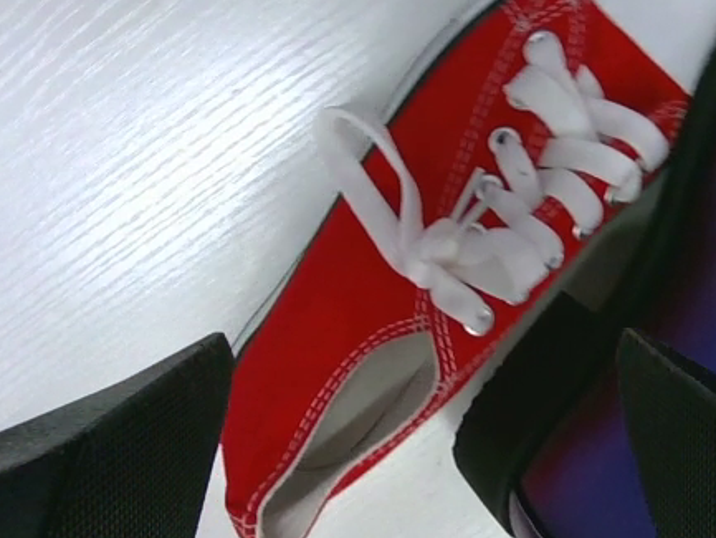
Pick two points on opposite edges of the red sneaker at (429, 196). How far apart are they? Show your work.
Real span ≈ 9.3 cm
Edge pixels: (332, 108), (542, 300)
Apparent span = sqrt((542 - 332)^2 + (300 - 108)^2) = 285 px
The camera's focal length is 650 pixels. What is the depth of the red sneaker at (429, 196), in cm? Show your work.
Distance = focal length * real span / apparent span = 650 * 9.3 / 285 = 21.2 cm
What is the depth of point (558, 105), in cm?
20.0
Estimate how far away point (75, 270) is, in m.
0.243
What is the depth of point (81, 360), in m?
0.251
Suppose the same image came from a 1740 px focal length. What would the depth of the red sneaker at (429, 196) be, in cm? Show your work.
Distance = focal length * real span / apparent span = 1740 * 9.3 / 285 = 56.8 cm
